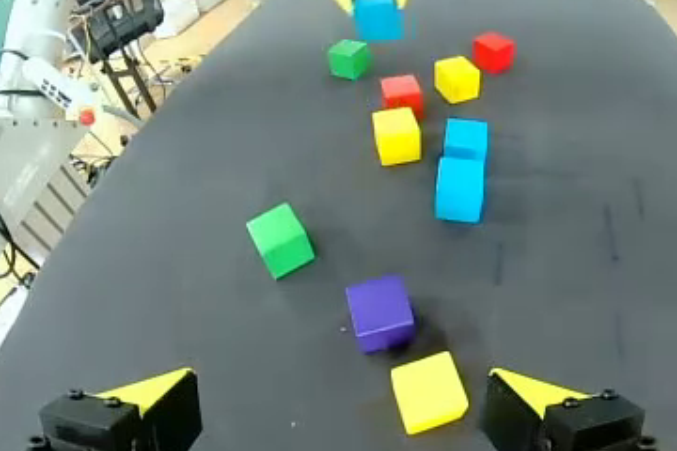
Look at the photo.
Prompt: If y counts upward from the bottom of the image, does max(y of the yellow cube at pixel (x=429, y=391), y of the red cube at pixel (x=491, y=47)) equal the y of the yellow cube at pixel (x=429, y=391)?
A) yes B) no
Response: B)

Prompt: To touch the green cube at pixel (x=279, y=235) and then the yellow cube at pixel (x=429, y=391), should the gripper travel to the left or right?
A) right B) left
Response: A)

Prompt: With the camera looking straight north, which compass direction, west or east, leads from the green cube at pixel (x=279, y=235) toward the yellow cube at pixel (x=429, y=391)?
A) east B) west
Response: A)

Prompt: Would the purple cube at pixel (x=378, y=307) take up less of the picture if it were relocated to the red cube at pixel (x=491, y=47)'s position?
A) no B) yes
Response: B)

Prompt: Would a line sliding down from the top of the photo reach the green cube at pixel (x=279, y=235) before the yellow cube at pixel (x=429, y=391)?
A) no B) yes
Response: B)

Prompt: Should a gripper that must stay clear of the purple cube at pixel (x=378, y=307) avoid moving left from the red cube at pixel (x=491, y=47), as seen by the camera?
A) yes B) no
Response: A)

